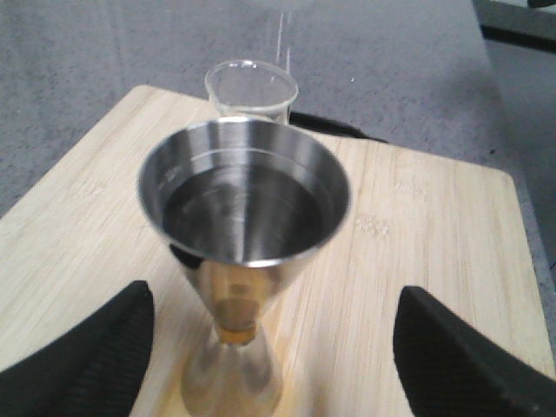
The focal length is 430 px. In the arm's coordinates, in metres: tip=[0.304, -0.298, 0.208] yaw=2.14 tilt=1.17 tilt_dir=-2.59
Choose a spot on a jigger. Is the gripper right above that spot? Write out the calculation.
Jigger: pixel (244, 195)
Spot straight below the gripper: (276, 312)
Gap right in the picture ~ -0.010 m
Gap up in the picture ~ 0.020 m
Picture right, in the arm's axes = (cos(yaw), sin(yaw)) = (cos(2.14), sin(2.14)) = (-0.539, 0.842)
Picture up, in the arm's axes = (-sin(yaw), cos(yaw)) = (-0.842, -0.539)
Move = gap right * picture right + gap up * picture up = -0.010 * (-0.539, 0.842) + 0.020 * (-0.842, -0.539) = (-0.011, -0.019) m
Goal = tip + move = (0.304, -0.298) + (-0.011, -0.019) = (0.293, -0.317) m
Length of the move = sqrt((-0.011)**2 + (-0.019)**2) = 0.022 m
Lined up (within 0.02 m)? 0.022 >= 0.02, so no
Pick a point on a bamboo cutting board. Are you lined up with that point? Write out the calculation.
Bamboo cutting board: pixel (433, 223)
Spot straight below the gripper: (276, 312)
Gap right in the picture ~ 0.098 m
Gap up in the picture ~ 0.109 m
Picture right, in the arm's axes = (cos(yaw), sin(yaw)) = (cos(2.14), sin(2.14)) = (-0.539, 0.842)
Picture up, in the arm's axes = (-sin(yaw), cos(yaw)) = (-0.842, -0.539)
Move = gap right * picture right + gap up * picture up = 0.098 * (-0.539, 0.842) + 0.109 * (-0.842, -0.539) = (-0.145, 0.024) m
Goal = tip + move = (0.304, -0.298) + (-0.145, 0.024) = (0.159, -0.274) m
Length of the move = sqrt((-0.145)**2 + 0.024**2) = 0.147 m
Lined up (within 0.02 m)? 0.147 >= 0.02, so no
